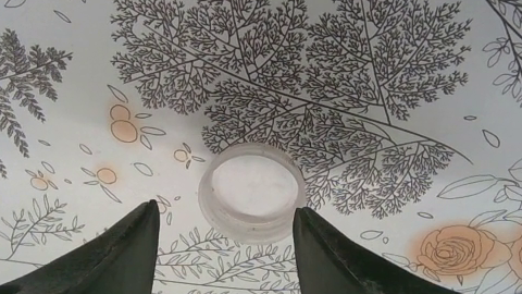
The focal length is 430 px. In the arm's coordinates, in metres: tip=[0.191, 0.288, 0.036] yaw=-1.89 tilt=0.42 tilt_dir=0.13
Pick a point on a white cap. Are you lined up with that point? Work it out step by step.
White cap: at (251, 192)
Spot straight below the gripper: (239, 176)
Gap right in the picture ≈ 0.004 m
Gap up in the picture ≈ -0.007 m
Picture right, in the arm's axes = (cos(yaw), sin(yaw)) = (cos(-1.89), sin(-1.89)) = (-0.314, -0.949)
Picture up, in the arm's axes = (-sin(yaw), cos(yaw)) = (0.949, -0.314)
Move = gap right × picture right + gap up × picture up = 0.004 × (-0.314, -0.949) + (-0.007) × (0.949, -0.314) = (-0.008, -0.002) m
Target = tip + move = (0.191, 0.288) + (-0.008, -0.002) = (0.183, 0.286) m
Distance to move = √((-0.008)² + (-0.002)²) = 0.008 m
Lined up (within 0.02 m)? 0.008 < 0.02, so yes
